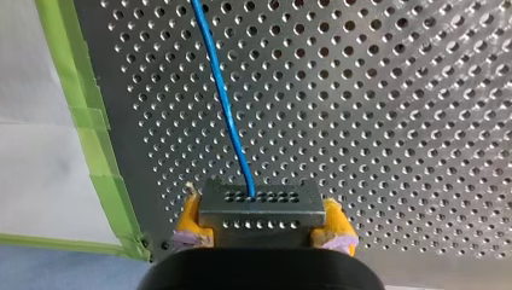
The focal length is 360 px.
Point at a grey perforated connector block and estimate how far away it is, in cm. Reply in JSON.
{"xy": [269, 220], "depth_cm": 11.6}
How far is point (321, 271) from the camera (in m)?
0.08
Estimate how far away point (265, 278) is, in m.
0.07
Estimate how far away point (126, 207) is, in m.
0.46
